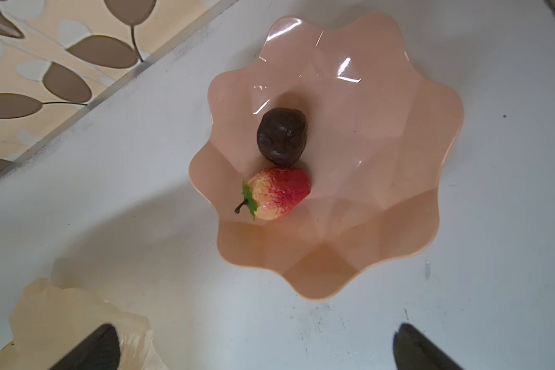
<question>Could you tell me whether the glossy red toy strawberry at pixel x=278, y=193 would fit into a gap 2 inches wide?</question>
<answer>No</answer>
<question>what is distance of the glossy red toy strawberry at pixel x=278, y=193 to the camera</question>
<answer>11.0 inches</answer>
